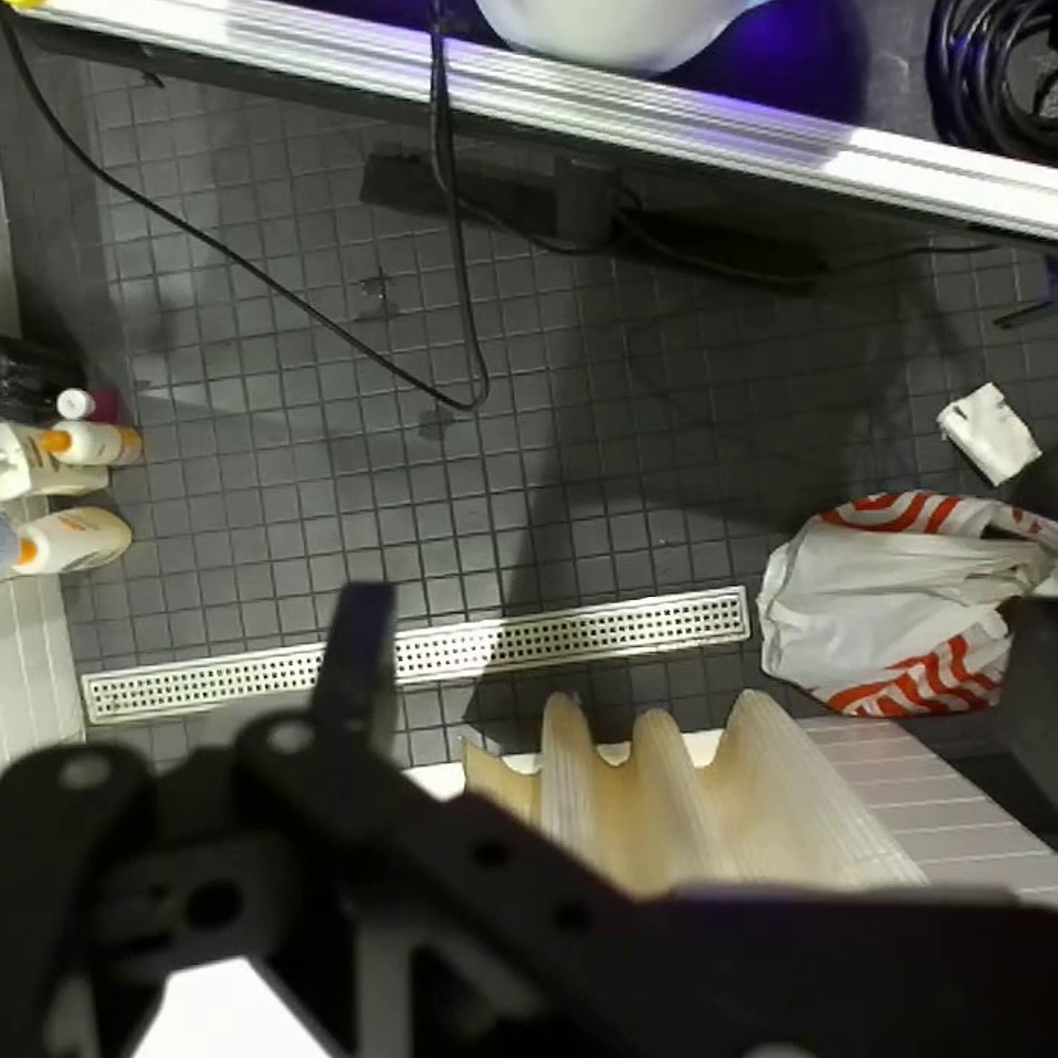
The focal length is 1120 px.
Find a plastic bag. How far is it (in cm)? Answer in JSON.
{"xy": [896, 571], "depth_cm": 137.5}
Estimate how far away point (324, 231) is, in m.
1.596
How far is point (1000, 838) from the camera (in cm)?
104.1
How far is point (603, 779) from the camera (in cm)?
145.9
